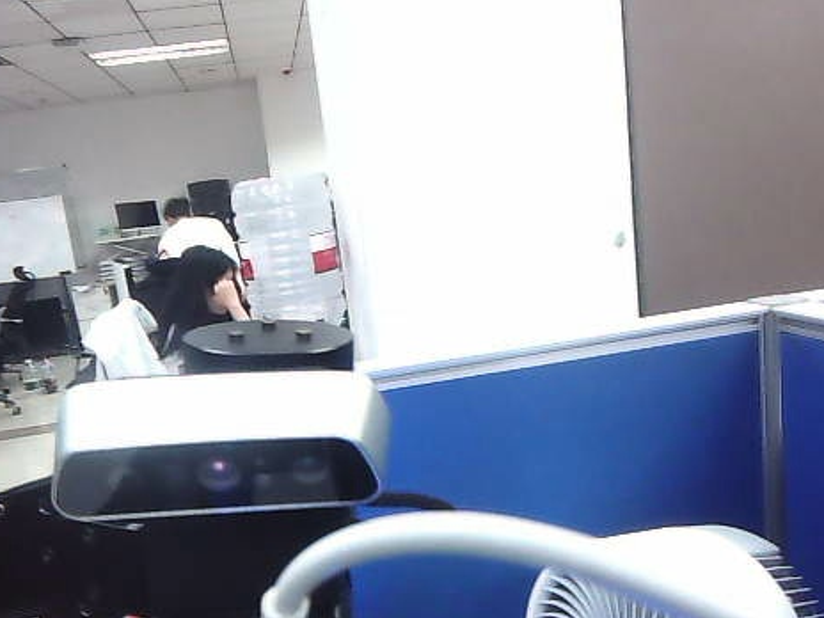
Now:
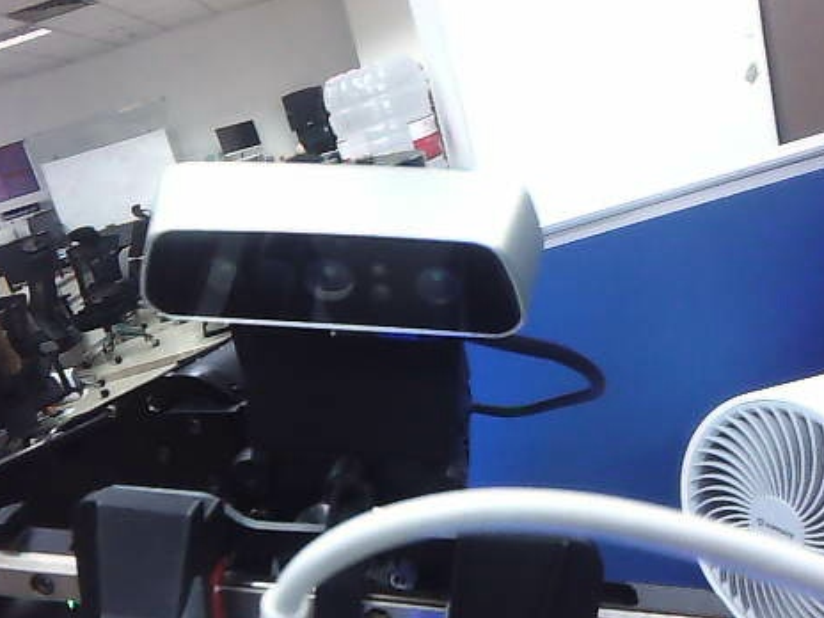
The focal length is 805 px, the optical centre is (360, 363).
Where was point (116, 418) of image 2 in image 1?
[2, 516]
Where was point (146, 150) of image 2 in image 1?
[39, 213]
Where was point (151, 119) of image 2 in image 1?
[49, 184]
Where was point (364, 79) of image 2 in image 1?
[273, 188]
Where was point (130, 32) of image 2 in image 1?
[41, 98]
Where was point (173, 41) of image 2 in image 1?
[84, 114]
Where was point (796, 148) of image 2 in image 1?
[638, 325]
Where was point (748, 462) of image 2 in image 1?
[583, 611]
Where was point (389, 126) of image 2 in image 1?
[291, 235]
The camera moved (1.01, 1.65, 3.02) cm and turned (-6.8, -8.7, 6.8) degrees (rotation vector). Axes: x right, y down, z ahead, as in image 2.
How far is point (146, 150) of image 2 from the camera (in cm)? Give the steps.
Match in image 1: (39, 213)
Lens distortion: small
Without the rotation = (39, 213) rotated by (6.8, 8.7, -6.8) degrees = (147, 153)
Parallax in y = 153 - 150 = 3 px, too small to triangulate
Estimated depth ~ 588.8 cm
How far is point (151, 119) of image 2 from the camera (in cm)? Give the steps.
Match in image 1: (49, 184)
Lens distortion: small
Without the rotation = (49, 184) rotated by (6.8, 8.7, -6.8) degrees = (151, 123)
Parallax in y = 123 - 119 = 4 px, too small to triangulate
Estimated depth ~ 597.0 cm
